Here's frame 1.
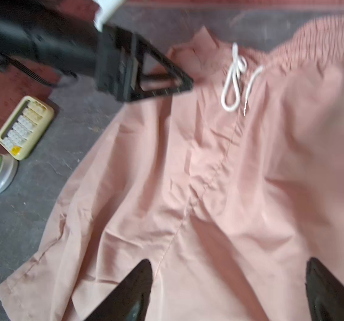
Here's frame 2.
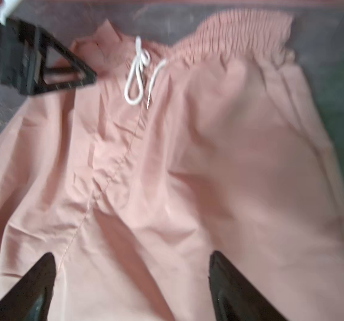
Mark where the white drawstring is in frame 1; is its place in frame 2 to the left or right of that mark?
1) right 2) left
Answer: 2)
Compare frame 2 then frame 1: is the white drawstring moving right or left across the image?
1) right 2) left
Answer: 1)
